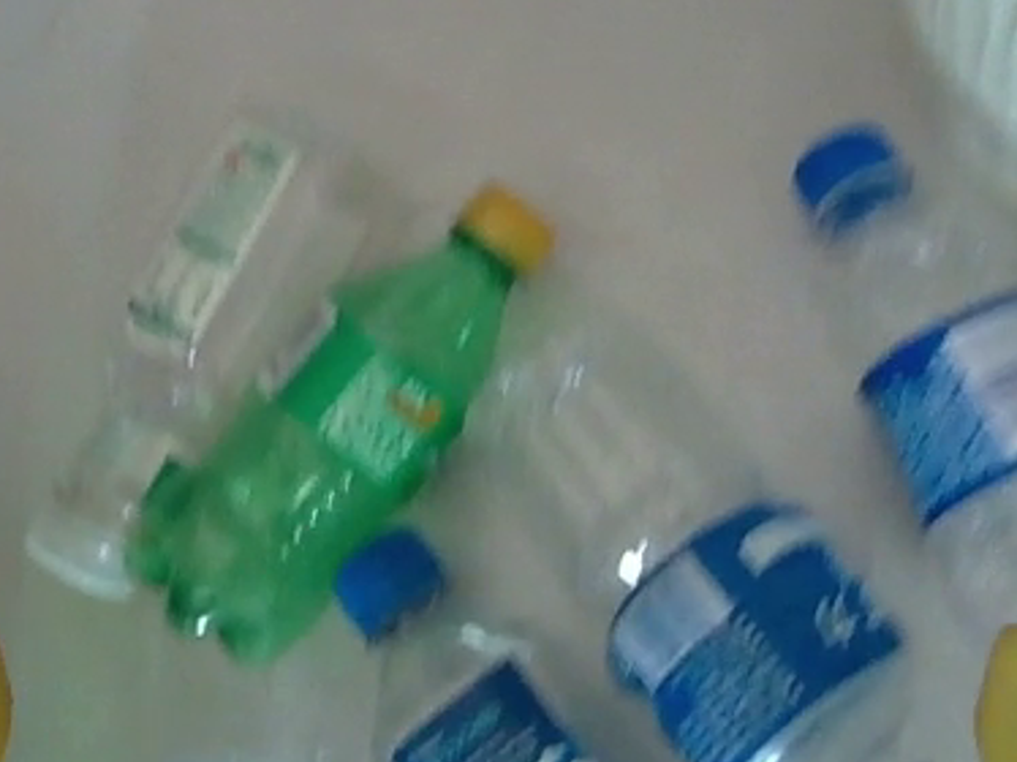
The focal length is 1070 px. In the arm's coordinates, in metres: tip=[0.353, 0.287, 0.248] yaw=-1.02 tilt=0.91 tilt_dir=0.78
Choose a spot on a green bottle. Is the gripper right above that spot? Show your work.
Green bottle: at (246, 537)
Where the gripper would land: (700, 721)
Gap right in the picture: about -0.124 m
Gap up in the picture: about 0.048 m
Picture right, in the arm's axes = (cos(yaw), sin(yaw)) = (cos(-1.02), sin(-1.02)) = (0.523, -0.852)
Picture up, in the arm's axes = (-sin(yaw), cos(yaw)) = (0.852, 0.523)
Move = gap right * picture right + gap up * picture up = -0.124 * (0.523, -0.852) + 0.048 * (0.852, 0.523) = (-0.024, 0.131) m
Goal = tip + move = (0.353, 0.287) + (-0.024, 0.131) = (0.329, 0.418) m
Distance to move = sqrt((-0.024)^2 + 0.131^2) = 0.133 m
Lined up (within 0.02 m)? 0.133 >= 0.02, so no
